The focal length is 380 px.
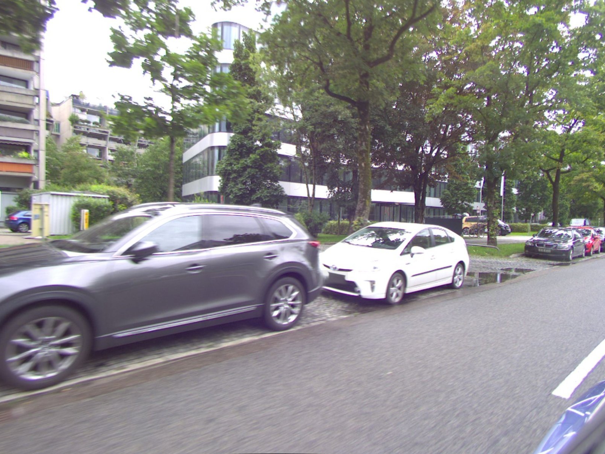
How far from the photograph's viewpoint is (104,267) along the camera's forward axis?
3.62 m

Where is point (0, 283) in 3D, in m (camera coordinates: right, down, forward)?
(-2.62, 0.47, 3.10)

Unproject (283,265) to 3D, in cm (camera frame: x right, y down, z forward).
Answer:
(-28, 51, 521)

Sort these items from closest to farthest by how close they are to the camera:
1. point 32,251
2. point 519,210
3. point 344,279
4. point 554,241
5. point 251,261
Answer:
point 32,251 → point 251,261 → point 344,279 → point 554,241 → point 519,210

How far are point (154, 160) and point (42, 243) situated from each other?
41.8m

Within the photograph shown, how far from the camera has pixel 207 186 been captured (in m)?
29.7

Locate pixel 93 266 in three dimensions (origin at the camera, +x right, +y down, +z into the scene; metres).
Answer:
(-2.05, 0.37, 3.57)

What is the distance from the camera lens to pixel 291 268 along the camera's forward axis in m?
5.22

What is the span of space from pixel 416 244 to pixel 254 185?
56.2 feet

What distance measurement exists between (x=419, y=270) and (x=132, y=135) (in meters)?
6.61

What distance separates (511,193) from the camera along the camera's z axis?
5430 centimetres

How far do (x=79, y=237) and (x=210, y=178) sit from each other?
2502 cm

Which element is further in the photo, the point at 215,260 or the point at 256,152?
the point at 256,152

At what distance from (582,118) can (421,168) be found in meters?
8.89

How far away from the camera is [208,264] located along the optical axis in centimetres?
438

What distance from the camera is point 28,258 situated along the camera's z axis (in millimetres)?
3328

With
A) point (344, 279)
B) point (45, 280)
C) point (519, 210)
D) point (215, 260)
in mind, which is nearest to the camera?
point (45, 280)

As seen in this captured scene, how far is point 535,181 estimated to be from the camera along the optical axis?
207 ft

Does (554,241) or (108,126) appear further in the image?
(554,241)

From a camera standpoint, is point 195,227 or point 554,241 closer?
point 195,227

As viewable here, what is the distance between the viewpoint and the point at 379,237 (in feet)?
30.7

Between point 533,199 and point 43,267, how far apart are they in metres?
73.1

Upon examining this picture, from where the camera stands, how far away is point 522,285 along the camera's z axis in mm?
9703
